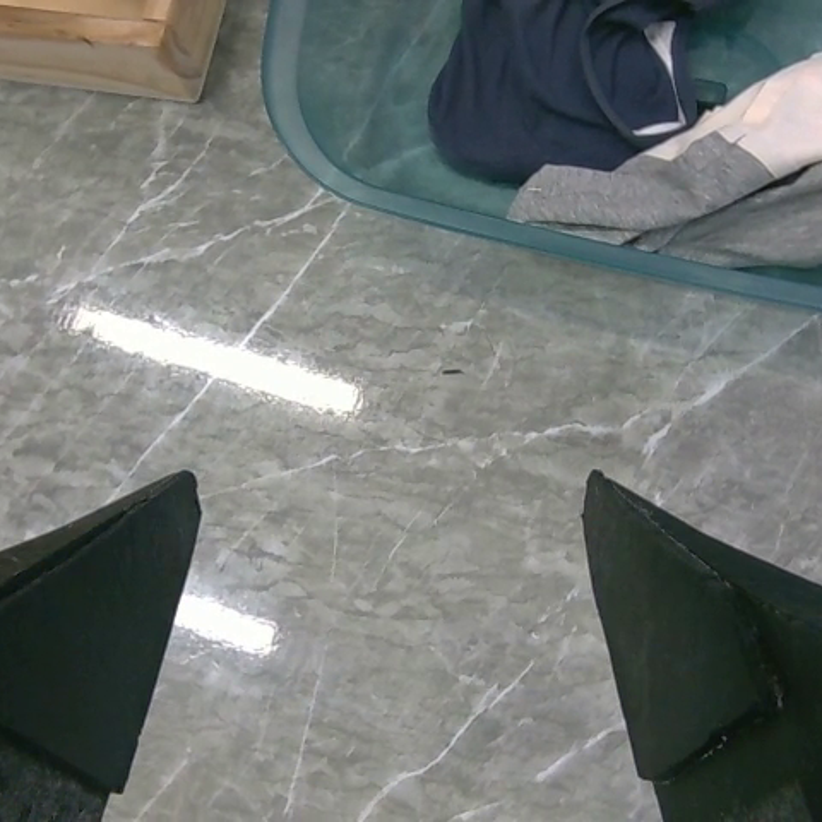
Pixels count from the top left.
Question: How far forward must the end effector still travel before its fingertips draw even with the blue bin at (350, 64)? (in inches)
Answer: 13 in

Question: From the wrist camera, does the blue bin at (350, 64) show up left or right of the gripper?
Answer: Left

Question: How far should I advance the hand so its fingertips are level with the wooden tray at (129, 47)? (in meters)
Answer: 0.30 m

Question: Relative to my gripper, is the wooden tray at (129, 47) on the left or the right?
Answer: Left

